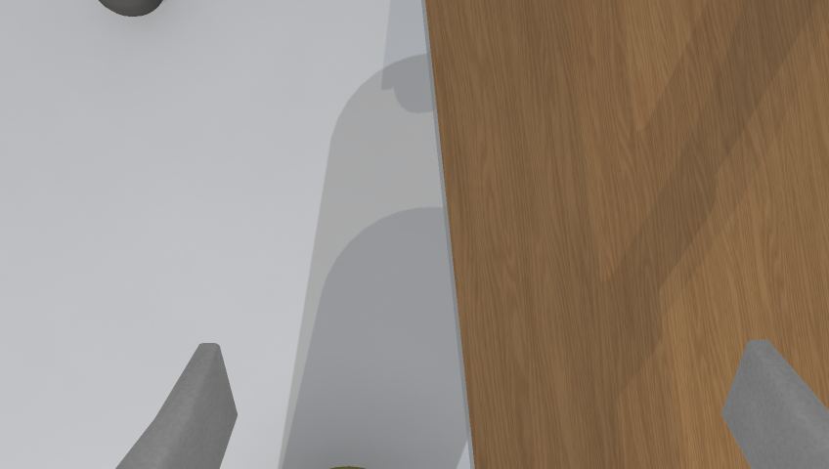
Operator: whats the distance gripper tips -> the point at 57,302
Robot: Around 172 mm to the point at 57,302.
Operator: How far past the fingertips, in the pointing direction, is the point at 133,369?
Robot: Something like 71 mm.
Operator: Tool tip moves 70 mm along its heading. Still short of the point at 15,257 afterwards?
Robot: Yes.
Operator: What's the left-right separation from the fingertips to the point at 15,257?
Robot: 157 mm to the left.
